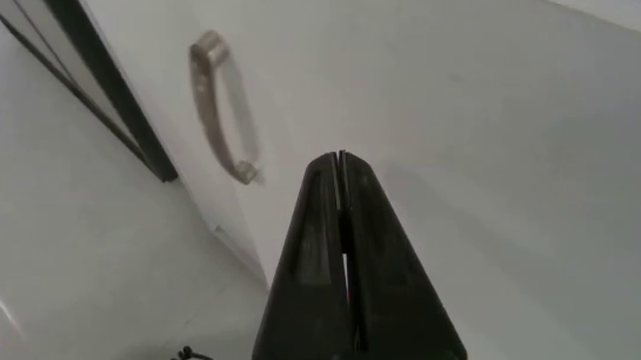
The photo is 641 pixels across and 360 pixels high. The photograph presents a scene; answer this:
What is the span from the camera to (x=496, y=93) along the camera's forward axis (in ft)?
0.455

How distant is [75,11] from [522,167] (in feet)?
2.301

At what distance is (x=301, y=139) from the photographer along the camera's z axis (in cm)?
25.6

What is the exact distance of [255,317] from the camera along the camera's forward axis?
3.034ft

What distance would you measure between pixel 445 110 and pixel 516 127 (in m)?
0.028

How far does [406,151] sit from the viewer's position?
0.188 meters

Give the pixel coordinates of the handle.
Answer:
[209, 107]

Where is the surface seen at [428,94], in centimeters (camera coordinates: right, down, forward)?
(4.4, -3.5, 15.9)

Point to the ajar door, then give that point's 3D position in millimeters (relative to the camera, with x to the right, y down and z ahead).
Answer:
(491, 128), at (65, -19, 148)

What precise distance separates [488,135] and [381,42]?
0.190 ft

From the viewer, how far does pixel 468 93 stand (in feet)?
0.478

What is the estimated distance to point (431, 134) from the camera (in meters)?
0.171

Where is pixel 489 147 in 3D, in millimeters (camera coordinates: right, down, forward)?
(67, -13, 153)

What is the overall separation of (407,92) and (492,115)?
3.7 cm

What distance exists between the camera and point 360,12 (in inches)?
6.38

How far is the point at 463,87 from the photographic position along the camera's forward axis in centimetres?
14.6
